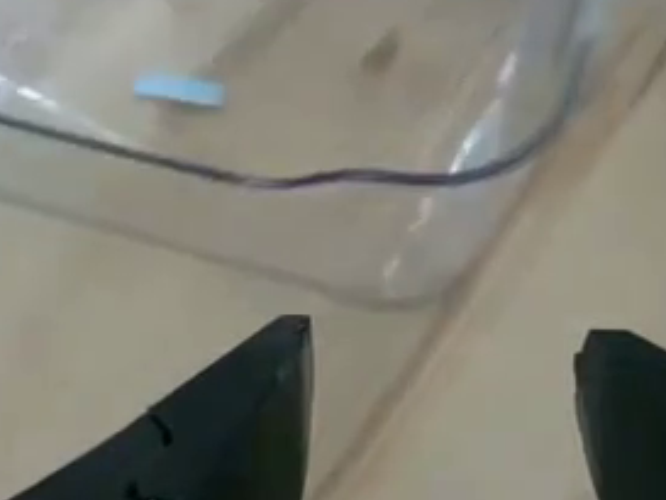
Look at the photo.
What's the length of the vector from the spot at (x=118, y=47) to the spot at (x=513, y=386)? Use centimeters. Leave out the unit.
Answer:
20.2
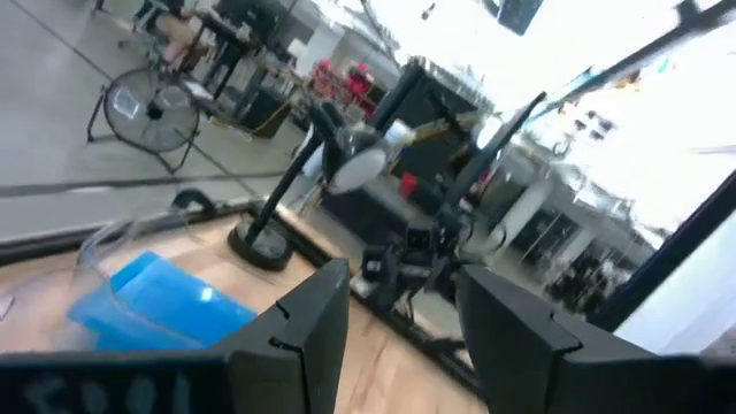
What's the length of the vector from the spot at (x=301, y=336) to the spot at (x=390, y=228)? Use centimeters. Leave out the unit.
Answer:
113.3
